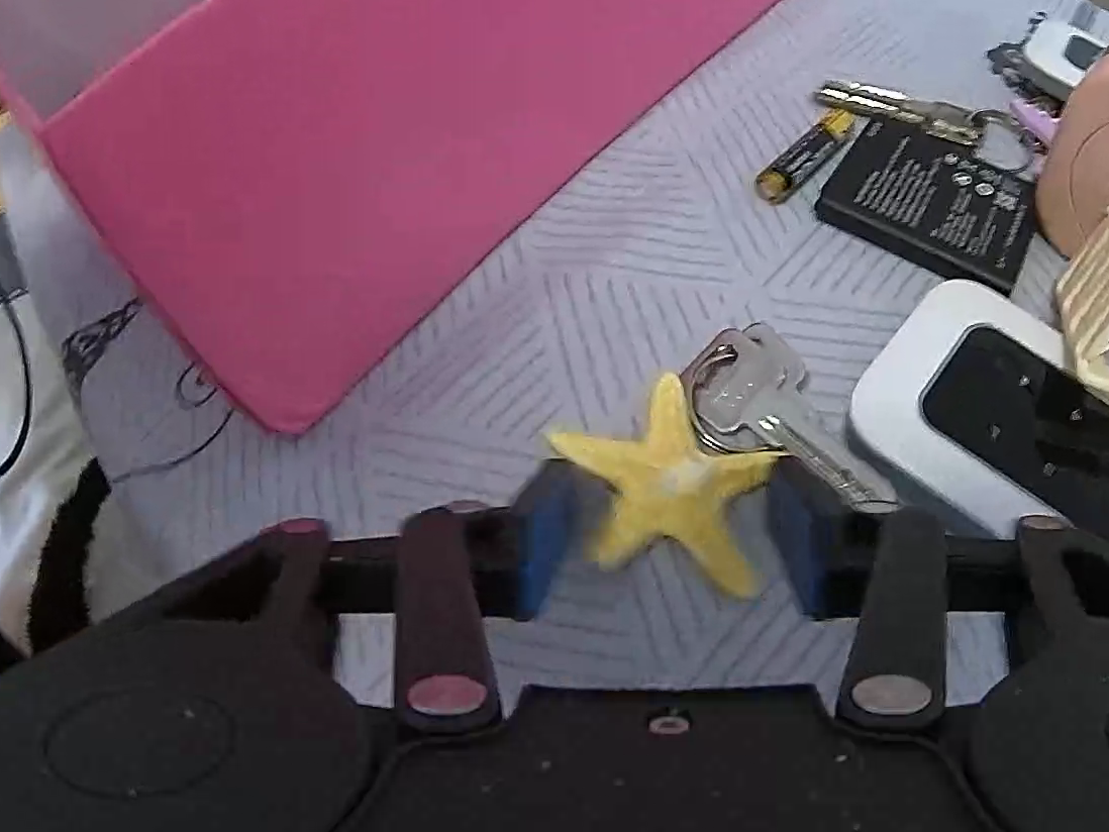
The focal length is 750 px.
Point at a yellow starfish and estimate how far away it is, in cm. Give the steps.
Location: (671, 498)
Edges: (554, 452), (746, 494)
Size in pixels = √((746 - 554)² + (494 - 452)²) = 197 px
Actual size ≈ 4.5 cm
Depth = focal length × actual size / size in pixels = 750 × 4.5 / 197 = 17.1 cm
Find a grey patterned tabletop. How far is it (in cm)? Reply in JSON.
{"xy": [580, 296], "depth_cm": 20.8}
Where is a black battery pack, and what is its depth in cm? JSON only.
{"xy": [933, 205], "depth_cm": 21.7}
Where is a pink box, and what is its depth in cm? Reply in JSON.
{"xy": [438, 114], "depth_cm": 16.9}
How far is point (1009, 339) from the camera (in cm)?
17.7
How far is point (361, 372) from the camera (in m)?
0.189
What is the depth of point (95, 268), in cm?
22.2
